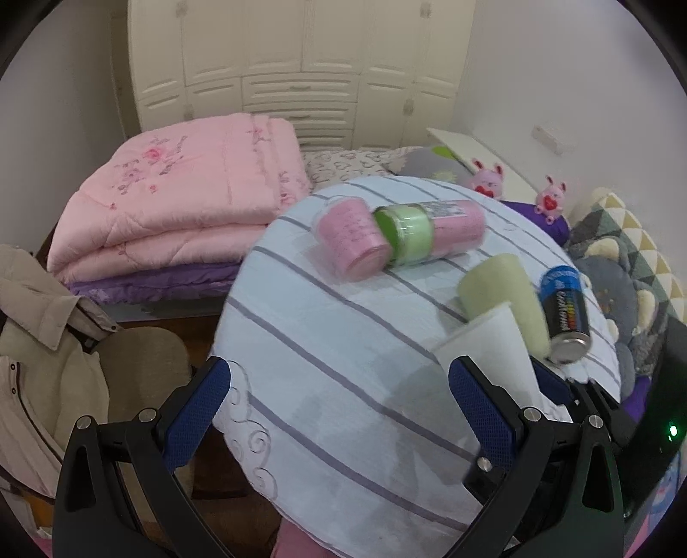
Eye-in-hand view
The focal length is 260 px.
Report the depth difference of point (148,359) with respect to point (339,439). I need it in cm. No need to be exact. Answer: Close to 27 cm.
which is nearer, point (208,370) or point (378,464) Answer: I'd say point (208,370).
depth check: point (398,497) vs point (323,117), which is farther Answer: I think point (323,117).
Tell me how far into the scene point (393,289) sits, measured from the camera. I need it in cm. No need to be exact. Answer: Roughly 27 cm.
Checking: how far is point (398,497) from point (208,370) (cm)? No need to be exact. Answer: approx 16 cm
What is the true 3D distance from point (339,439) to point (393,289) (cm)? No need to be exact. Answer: Estimated: 16 cm.
